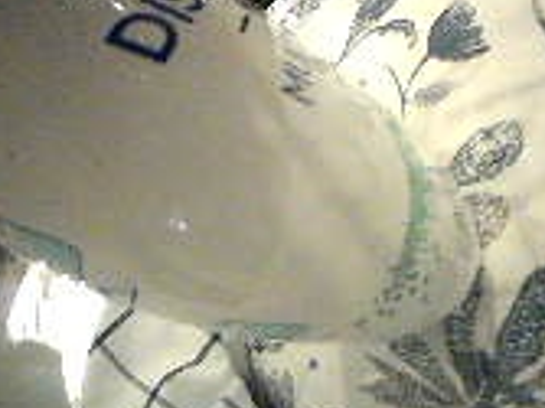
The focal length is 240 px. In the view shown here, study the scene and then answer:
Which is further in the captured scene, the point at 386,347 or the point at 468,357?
the point at 386,347

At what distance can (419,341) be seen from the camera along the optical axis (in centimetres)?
7.1

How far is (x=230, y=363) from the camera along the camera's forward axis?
13.8 centimetres

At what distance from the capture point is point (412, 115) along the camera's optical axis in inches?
3.53

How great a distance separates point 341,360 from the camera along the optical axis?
3.95 inches

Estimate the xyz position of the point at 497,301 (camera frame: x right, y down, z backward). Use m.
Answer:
(0.066, 0.032, -0.052)

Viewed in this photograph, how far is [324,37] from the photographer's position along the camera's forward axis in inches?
6.54

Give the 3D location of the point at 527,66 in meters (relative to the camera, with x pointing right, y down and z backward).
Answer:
(0.087, -0.048, -0.047)

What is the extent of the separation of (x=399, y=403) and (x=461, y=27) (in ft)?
0.53

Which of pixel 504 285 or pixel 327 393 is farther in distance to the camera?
pixel 327 393

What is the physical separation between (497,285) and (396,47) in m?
0.12

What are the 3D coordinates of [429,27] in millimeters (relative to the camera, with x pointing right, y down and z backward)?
(73, -88, -85)

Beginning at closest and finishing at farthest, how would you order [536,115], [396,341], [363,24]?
[536,115] → [396,341] → [363,24]

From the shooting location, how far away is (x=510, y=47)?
0.169ft

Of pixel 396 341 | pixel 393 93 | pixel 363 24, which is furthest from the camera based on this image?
pixel 363 24

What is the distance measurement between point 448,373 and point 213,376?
12.1 centimetres

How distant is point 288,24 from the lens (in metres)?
0.24

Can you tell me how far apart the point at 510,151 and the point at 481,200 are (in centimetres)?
2.0

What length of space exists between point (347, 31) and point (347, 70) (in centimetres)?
4.0

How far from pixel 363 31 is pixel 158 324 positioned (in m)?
0.23

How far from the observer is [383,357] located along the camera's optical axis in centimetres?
8.3

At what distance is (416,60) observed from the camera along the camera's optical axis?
91mm

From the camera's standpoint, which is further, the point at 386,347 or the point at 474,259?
the point at 386,347
